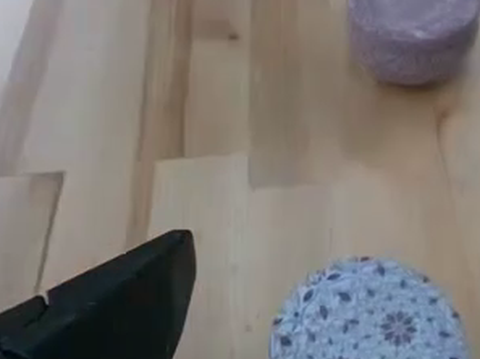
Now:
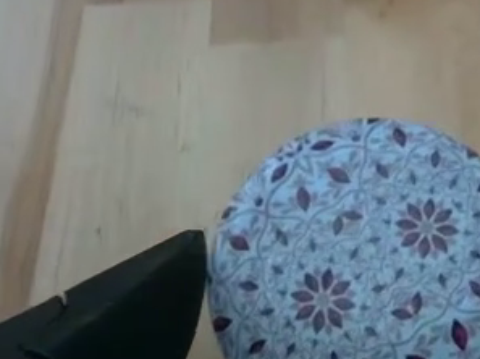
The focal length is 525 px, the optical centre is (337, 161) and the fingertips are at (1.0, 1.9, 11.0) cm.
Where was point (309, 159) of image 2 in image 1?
[326, 286]
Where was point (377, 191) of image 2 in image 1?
[368, 306]
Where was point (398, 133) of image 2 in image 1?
[380, 268]
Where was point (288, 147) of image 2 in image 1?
[312, 278]
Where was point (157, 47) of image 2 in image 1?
[211, 193]
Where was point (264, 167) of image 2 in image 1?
[298, 291]
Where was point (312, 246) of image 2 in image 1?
[330, 342]
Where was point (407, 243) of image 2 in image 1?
[387, 338]
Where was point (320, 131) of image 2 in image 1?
[332, 267]
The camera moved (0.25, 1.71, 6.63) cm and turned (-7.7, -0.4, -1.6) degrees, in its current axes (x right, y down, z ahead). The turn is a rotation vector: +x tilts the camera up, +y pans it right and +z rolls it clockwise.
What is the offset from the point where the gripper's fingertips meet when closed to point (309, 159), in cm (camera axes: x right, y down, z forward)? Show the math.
Match in image 1: (326, 286)
Lens distortion: small
With the camera's turn undone = (326, 286) rotated by (7.7, 0.4, 1.6) degrees = (327, 213)
Disparity in y = 213 - 159 = 54 px
Pixels from centre = 213 - 161 = 52 px
Depth = (focal length · move down - pixels from centre · move ahead) / disparity = (525 · 1.71 - 52 · 6.63) / 54 = (897.75 - 344.76) / 54 = 552.99 / 54 = 10.2 cm
Right of the camera = (x - centre x) · depth / focal length = (309 - 337) · 10.2 / 525 = -0.5 cm
Down from the camera = (y - centre y) · depth / focal length = (159 - 161) · 10.2 / 525 = 0.0 cm
Offset = (right, down, depth) - fingertips = (-0.5, 0.0, 10.2) - (1.0, 1.9, 11.0) = (-1.5, -1.9, -0.8) cm
If I closed now, would that point be between the fingertips? no
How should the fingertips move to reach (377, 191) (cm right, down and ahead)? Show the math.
Match in image 1: (368, 306)
Lens distortion: small
With the camera's turn undone = (368, 306) rotated by (7.7, 0.4, 1.6) degrees = (368, 233)
Disparity in y = 233 - 191 = 42 px
Pixels from centre = 233 - 161 = 72 px
Depth = (focal length · move down - pixels from centre · move ahead) / disparity = (525 · 1.71 - 72 · 6.63) / 42 = (897.75 - 477.36) / 42 = 420.39 / 42 = 10.0 cm
Right of the camera = (x - centre x) · depth / focal length = (377 - 337) · 10.0 / 525 = 0.8 cm
Down from the camera = (y - centre y) · depth / focal length = (191 - 161) · 10.0 / 525 = 0.6 cm
Offset = (right, down, depth) - fingertips = (0.8, 0.6, 10.0) - (1.0, 1.9, 11.0) = (-0.2, -1.3, -1.0) cm
If I closed now, would that point be between the fingertips? maybe
